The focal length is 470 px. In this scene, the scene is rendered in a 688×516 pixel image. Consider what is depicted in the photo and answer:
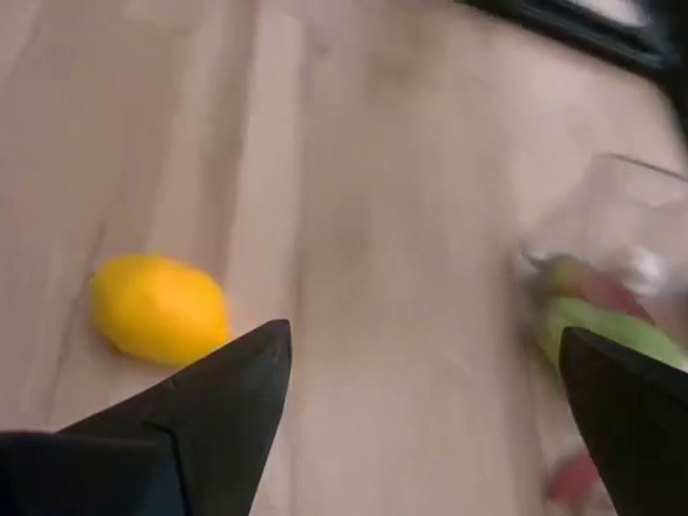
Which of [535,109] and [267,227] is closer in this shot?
[267,227]

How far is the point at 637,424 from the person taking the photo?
0.075 meters

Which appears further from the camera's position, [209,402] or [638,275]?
[638,275]

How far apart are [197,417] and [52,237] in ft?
0.808

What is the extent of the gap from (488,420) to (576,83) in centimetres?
44.1

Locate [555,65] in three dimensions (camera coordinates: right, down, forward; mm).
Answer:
(257, -234, 542)

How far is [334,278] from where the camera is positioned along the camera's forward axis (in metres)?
0.312

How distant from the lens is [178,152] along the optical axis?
1.036ft

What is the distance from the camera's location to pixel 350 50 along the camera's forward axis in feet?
1.380

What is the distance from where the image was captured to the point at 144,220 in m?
0.288

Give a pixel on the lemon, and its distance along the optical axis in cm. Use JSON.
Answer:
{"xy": [159, 307], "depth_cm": 22.3}

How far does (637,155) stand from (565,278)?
29.0cm

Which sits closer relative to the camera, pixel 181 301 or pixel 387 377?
pixel 181 301

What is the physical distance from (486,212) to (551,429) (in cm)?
17.8

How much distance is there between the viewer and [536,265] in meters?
0.360

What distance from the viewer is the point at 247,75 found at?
1.201 ft

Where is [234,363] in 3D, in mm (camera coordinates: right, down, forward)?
(-19, 18, 82)

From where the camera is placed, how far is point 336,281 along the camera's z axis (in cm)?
31.1
